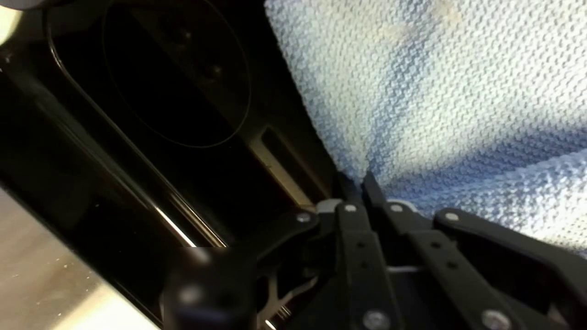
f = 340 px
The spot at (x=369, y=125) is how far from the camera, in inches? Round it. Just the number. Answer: 7
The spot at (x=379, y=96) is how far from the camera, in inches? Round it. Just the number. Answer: 7
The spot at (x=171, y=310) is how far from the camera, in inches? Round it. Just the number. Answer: 3
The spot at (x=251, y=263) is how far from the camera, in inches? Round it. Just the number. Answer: 4
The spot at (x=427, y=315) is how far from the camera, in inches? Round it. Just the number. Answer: 3
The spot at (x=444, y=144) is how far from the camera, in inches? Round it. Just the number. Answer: 7
